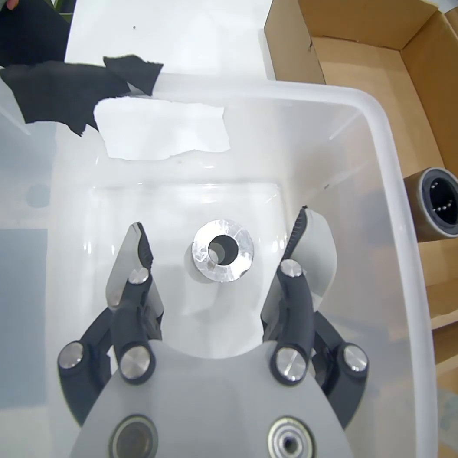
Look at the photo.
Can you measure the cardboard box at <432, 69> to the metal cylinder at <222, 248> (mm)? around 344 mm
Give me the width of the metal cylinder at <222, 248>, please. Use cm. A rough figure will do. around 4 cm
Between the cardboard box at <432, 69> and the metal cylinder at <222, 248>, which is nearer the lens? the metal cylinder
